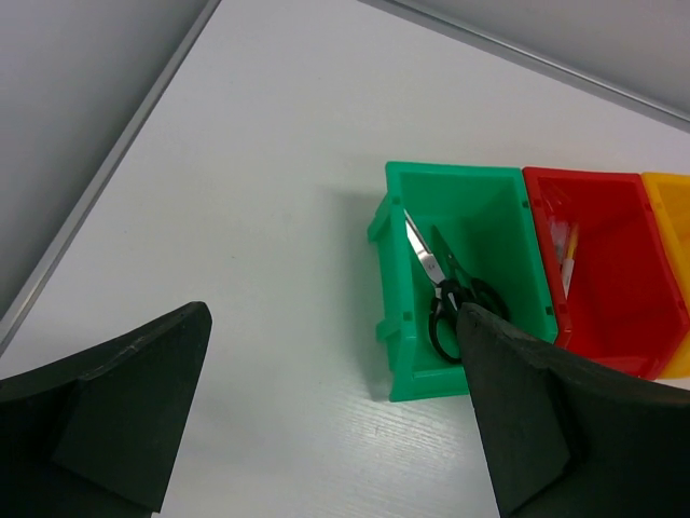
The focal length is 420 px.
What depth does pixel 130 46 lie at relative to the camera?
0.434 m

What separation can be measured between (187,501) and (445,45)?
19.97 inches

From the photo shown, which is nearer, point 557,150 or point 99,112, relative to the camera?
point 99,112

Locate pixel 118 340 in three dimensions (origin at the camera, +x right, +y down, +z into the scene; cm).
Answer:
(-5.8, 1.9, 10.6)

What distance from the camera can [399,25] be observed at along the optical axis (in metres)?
0.477

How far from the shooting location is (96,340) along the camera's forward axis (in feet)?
1.023

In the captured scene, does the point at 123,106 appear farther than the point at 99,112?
Yes

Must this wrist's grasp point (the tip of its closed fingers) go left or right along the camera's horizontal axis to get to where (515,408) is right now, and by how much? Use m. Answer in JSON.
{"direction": "right", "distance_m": 0.046}

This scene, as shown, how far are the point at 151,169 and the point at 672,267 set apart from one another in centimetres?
44.0

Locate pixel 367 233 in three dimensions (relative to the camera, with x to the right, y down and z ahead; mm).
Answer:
(17, -28, 379)

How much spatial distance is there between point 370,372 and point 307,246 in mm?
119

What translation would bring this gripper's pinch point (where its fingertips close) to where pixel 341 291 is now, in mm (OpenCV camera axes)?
(0, 7, 208)

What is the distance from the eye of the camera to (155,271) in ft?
1.103

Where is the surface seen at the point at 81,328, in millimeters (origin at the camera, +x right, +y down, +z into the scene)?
(-200, 48, 313)

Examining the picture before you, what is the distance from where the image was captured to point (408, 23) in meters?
0.481

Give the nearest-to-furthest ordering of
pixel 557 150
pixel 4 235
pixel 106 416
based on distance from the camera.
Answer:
pixel 106 416
pixel 4 235
pixel 557 150

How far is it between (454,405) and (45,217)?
1.371 feet

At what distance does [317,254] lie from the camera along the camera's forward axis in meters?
0.366

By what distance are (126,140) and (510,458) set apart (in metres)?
0.398

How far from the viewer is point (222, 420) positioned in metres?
0.308

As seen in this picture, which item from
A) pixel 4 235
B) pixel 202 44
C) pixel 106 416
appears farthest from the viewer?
pixel 202 44

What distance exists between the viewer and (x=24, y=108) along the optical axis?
33.8 centimetres

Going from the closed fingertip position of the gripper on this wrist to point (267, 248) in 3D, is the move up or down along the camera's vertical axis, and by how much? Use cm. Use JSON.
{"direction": "up", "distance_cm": 3.0}

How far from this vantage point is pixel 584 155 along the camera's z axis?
0.460m

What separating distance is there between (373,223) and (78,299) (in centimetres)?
24.0

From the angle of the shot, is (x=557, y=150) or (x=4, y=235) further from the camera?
(x=557, y=150)

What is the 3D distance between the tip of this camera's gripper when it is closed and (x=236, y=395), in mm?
201
